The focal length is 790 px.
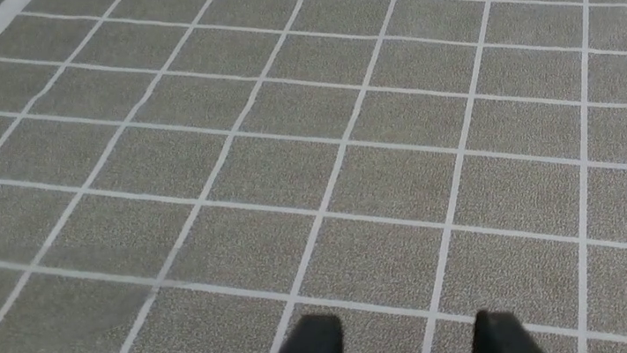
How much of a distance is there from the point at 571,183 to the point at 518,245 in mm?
37

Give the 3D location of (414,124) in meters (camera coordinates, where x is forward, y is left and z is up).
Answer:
(0.324, -0.041, 0.021)

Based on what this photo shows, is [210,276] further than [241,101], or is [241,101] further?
[241,101]

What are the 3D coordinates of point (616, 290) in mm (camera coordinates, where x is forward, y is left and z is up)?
(251, -97, -37)

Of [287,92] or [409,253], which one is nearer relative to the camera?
[409,253]

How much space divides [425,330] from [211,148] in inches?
4.95

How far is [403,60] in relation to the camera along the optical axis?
13.85 inches

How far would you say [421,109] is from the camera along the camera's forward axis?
329 millimetres

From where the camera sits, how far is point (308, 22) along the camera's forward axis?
1.269ft

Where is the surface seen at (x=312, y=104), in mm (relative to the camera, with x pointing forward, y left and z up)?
(343, 0, 31)

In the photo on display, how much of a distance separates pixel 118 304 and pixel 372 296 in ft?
0.285

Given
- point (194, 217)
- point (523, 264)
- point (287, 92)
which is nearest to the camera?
point (523, 264)

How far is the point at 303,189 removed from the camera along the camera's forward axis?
307mm

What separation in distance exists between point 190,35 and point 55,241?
0.134m

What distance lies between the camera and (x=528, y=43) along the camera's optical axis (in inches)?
13.74

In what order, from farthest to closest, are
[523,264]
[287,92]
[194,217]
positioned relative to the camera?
1. [287,92]
2. [194,217]
3. [523,264]

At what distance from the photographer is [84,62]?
388mm

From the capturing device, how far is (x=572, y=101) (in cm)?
31.9

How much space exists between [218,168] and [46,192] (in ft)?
0.222

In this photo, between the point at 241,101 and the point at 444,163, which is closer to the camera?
the point at 444,163

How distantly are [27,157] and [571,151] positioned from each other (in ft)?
0.723

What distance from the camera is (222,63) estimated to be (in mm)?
375

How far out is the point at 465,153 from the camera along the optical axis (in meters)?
0.308
